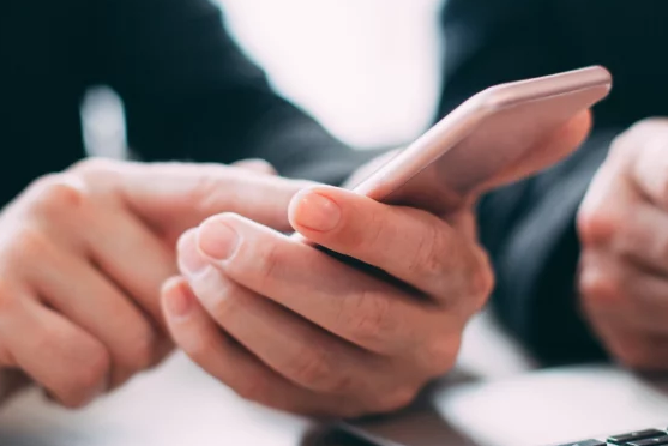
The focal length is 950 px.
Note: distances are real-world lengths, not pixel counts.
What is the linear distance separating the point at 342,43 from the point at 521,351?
1.79 m

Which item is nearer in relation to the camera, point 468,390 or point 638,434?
point 638,434

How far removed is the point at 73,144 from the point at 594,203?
0.57 meters

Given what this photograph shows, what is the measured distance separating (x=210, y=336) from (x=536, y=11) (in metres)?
0.61

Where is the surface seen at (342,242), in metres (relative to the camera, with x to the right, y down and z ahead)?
(0.00, 0.01, 0.36)

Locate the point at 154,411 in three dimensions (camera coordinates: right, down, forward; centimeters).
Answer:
(-10, 11, 53)

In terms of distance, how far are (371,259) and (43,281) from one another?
0.17 m

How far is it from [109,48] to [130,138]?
96 millimetres

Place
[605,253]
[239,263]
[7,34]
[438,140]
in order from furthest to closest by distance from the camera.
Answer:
[7,34]
[605,253]
[239,263]
[438,140]

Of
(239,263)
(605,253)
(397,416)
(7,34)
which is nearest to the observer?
(239,263)

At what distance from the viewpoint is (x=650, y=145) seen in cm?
52

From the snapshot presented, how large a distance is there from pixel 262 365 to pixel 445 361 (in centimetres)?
9

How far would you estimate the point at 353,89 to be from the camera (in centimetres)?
238

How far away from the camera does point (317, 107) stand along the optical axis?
89.7 inches

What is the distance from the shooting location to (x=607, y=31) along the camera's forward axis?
35.4 inches

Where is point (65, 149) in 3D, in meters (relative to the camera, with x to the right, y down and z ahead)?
(-0.26, -0.07, 0.93)

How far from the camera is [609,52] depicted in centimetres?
90

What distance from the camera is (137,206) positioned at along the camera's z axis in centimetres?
47

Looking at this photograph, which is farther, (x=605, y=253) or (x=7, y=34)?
(x=7, y=34)

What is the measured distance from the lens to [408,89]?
240 centimetres

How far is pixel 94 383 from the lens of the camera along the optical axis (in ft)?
1.52

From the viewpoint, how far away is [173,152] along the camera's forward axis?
0.97 metres

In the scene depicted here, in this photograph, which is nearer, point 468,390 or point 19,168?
point 468,390
